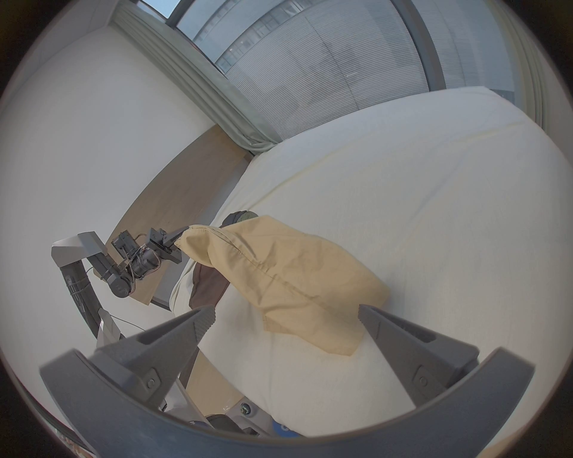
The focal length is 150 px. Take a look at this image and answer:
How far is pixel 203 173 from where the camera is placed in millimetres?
1027

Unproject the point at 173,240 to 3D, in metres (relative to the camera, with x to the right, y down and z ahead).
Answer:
(-0.260, 0.026, 0.313)

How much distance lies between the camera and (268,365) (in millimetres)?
281

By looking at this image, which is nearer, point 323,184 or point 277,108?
point 323,184

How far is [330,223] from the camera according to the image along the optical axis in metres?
0.42

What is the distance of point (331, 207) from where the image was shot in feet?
1.47

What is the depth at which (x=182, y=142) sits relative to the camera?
938mm

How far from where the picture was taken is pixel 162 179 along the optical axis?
816 millimetres

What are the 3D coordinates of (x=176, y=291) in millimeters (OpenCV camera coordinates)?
(-646, 368, 761)

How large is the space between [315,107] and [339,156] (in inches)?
30.49

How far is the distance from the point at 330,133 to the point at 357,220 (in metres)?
0.67

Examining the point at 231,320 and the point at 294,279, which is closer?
the point at 294,279

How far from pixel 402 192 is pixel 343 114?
1.04 meters

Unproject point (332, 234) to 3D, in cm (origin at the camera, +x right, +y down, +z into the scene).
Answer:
(12.3, 1.2, 39.4)

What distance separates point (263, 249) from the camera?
0.32 meters

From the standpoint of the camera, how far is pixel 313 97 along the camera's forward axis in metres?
0.94

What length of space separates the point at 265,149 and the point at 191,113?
2.380ft

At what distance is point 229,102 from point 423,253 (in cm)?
144.2

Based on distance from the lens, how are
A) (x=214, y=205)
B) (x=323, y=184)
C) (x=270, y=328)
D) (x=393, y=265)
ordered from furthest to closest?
(x=214, y=205) → (x=323, y=184) → (x=270, y=328) → (x=393, y=265)

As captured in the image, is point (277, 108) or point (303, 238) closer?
point (303, 238)

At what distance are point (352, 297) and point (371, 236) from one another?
0.15 m

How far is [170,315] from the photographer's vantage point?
0.76 meters

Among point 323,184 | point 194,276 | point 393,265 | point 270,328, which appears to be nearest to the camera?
point 393,265
